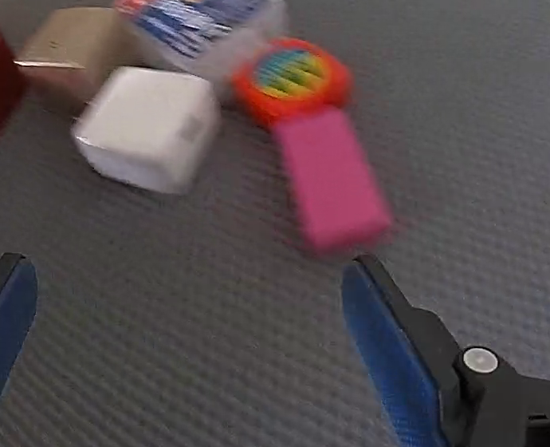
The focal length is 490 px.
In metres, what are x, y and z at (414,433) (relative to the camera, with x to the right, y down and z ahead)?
(0.026, 0.037, 0.079)

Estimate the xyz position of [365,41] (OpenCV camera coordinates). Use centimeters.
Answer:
(5.1, -9.4, 24.7)

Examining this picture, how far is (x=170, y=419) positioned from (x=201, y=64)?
15.4 centimetres

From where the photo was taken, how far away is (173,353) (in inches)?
7.01

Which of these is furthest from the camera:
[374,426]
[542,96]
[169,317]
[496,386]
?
[542,96]

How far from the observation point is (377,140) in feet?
0.704

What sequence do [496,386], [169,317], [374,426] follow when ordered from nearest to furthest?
[496,386] < [374,426] < [169,317]

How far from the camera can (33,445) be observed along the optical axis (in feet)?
0.528

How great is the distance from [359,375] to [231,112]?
5.42 inches

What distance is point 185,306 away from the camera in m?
0.187

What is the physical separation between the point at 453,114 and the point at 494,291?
8.6 centimetres

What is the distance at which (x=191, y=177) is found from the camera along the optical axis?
0.217 metres

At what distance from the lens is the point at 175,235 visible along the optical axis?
20.4 centimetres

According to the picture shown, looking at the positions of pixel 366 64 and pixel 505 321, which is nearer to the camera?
pixel 505 321

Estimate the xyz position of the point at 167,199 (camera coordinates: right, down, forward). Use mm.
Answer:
(-47, -10, 213)

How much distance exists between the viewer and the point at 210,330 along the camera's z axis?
0.181 meters

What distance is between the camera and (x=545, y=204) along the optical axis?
18.7 cm

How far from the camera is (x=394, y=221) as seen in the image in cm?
19.4

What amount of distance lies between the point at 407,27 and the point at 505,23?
0.197ft

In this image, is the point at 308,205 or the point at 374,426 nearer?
the point at 374,426

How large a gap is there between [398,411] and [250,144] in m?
0.158

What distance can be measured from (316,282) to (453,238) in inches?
2.24

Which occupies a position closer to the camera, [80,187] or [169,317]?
[169,317]
